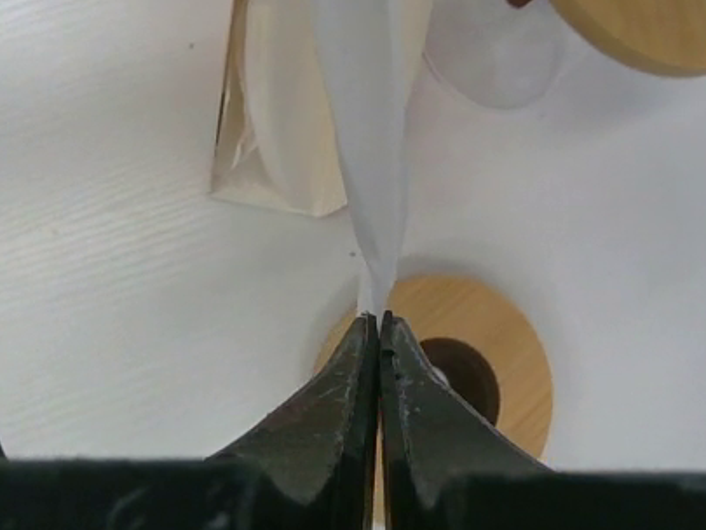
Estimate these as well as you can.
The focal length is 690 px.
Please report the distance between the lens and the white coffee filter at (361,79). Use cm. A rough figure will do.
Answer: 13
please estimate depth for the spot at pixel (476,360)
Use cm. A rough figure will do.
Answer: 33
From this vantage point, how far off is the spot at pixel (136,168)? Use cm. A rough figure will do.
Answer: 31
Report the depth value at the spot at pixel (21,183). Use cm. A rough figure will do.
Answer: 30
